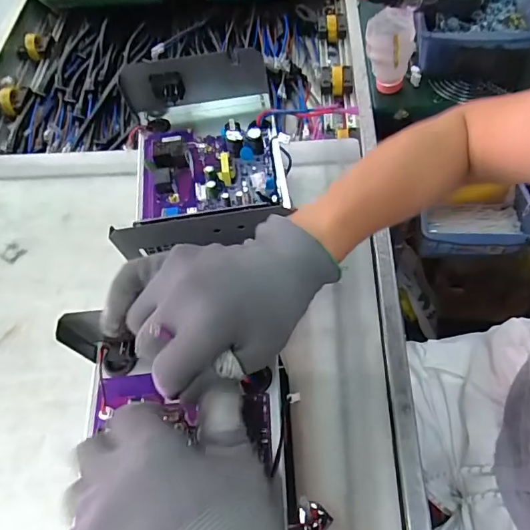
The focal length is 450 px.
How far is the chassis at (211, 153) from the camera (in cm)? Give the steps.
Opposite edges: (203, 54), (202, 245)
Physical span ~ 18.9 cm
Span in pixels = sqrt((203 - 202)**2 + (245 - 54)**2) = 191 px
Depth = focal length * physical span / span in pixels = 450 * 18.9 / 191 = 44.5 cm
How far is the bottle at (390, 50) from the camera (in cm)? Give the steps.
Opposite edges: (390, 7), (390, 94)
Physical span ~ 12.8 cm
Span in pixels = 94 - 7 = 87 px
Depth = focal length * physical span / span in pixels = 450 * 12.8 / 87 = 66.2 cm
